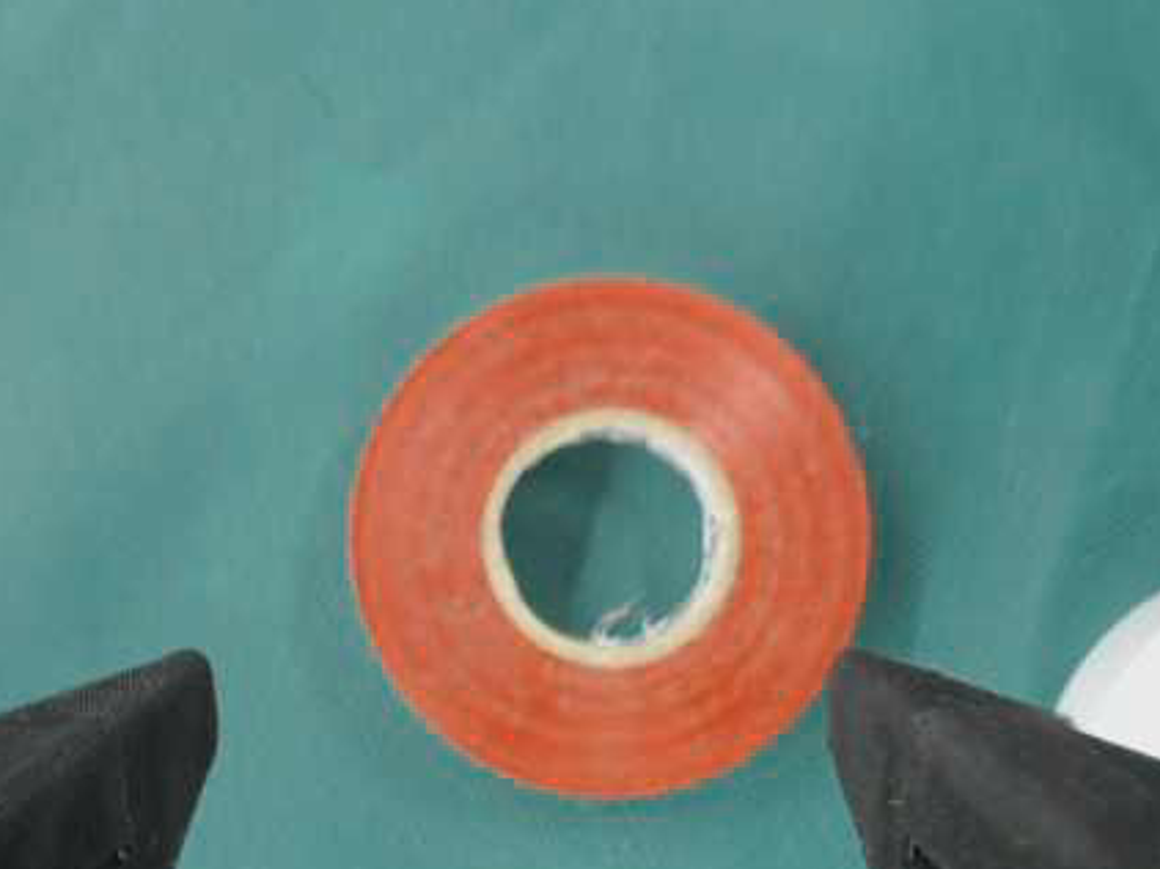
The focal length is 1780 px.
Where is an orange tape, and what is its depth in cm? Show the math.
Location: (628, 361)
Opposite edges: (350, 539), (870, 539)
Span in pixels = 870 - 350 = 520 px
Real span ≈ 7.1 cm
Distance from the camera = focal length * real span / span in pixels = 1780 * 7.1 / 520 = 24.3 cm
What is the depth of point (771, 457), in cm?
24.5
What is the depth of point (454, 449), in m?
0.242
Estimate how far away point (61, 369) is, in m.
0.255
